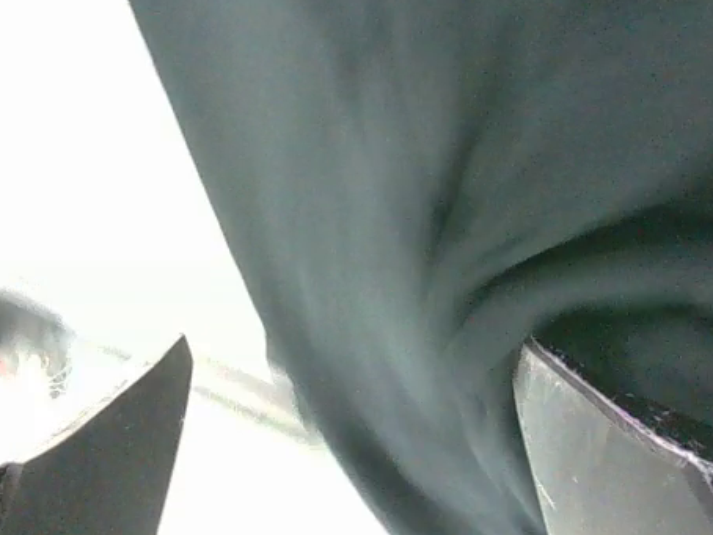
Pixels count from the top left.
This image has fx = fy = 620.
Along the viewing direction, how far away is pixel (393, 382)? Estimated at 18.7 centimeters.
Distance between pixel (239, 29) and pixel (470, 63) please Roughly 7.0 centimeters.
Which is farther away in this picture, pixel (404, 527) or pixel (239, 29)? That's pixel (404, 527).
